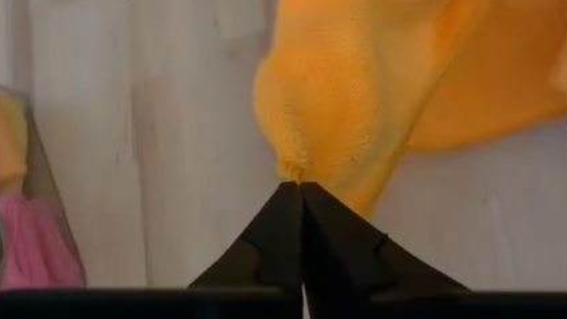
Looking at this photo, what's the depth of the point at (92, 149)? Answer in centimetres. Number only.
38.7

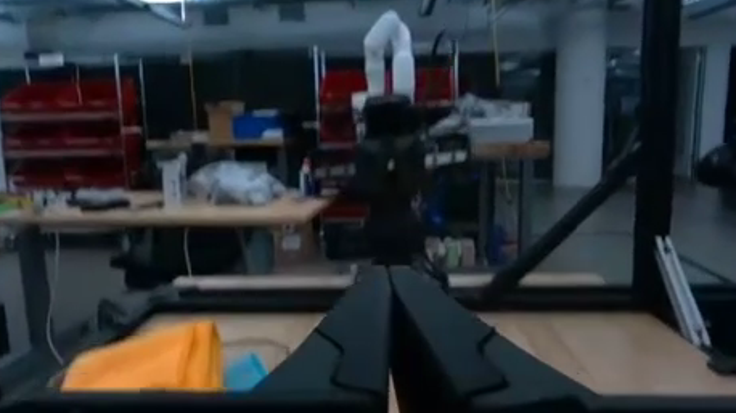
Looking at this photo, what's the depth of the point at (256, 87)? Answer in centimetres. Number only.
441.7

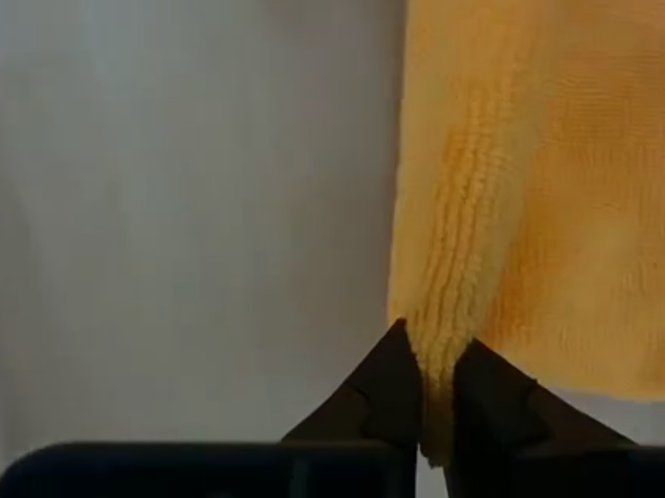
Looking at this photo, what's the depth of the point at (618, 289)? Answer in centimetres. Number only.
12.7

